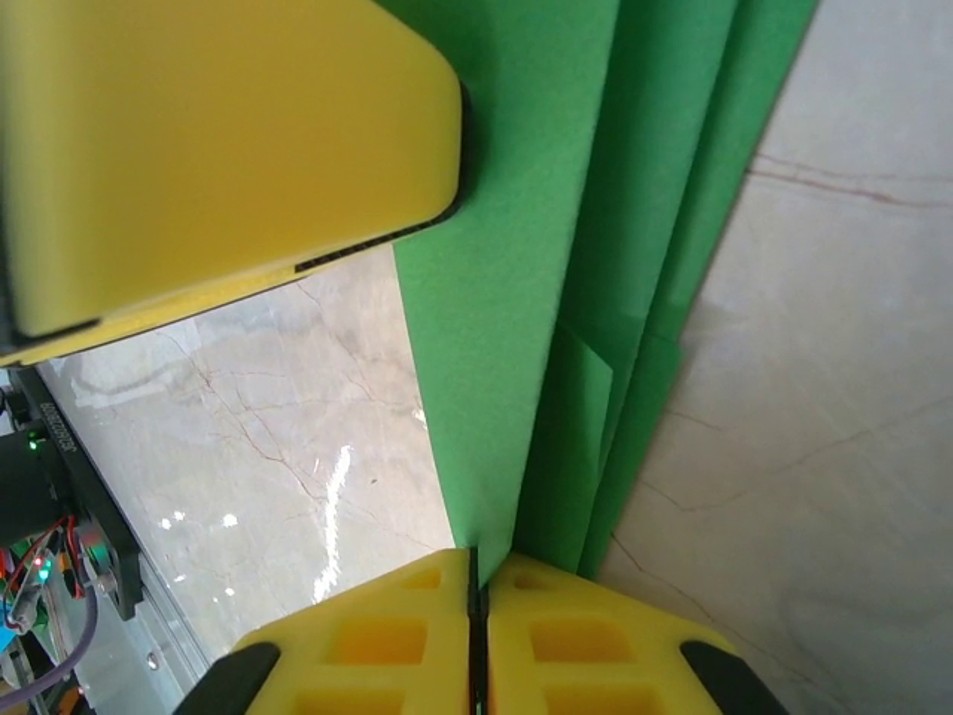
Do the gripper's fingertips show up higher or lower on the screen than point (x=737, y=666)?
The gripper's fingertips are higher in the picture.
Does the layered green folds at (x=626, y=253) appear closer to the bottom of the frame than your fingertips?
No.
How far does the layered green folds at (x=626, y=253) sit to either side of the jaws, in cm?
For the layered green folds at (x=626, y=253): 1.6 cm right.
